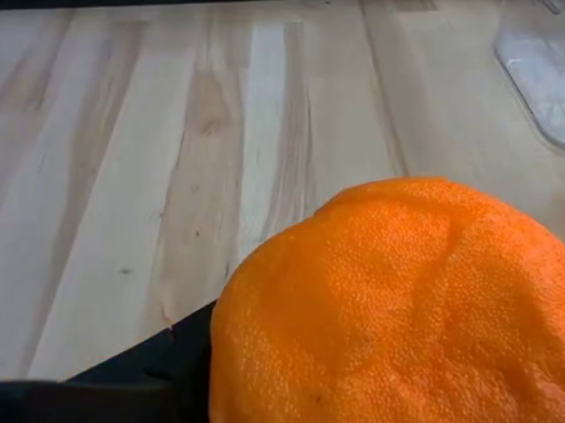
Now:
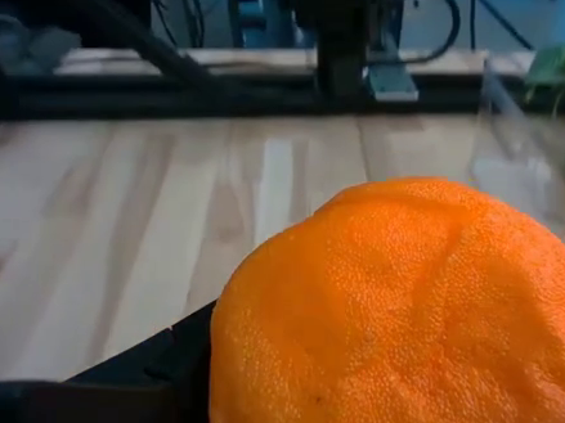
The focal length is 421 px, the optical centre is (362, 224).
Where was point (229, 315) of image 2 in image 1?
on the gripper
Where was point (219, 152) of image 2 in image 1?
[197, 38]
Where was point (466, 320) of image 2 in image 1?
moved
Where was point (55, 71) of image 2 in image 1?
out of view
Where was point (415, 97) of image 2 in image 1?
out of view
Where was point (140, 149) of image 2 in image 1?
[104, 37]
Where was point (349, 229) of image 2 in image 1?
moved
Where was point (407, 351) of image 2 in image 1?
moved
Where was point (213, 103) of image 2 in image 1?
out of view
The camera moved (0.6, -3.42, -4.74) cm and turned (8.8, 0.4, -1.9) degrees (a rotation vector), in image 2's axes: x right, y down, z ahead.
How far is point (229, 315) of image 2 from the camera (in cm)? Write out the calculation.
Match in image 1: it moves with the camera, so can't triangulate
Depth ≈ 6.8 cm
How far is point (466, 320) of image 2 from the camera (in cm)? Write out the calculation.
Match in image 1: it moved, so can't triangulate
Depth ≈ 6.3 cm
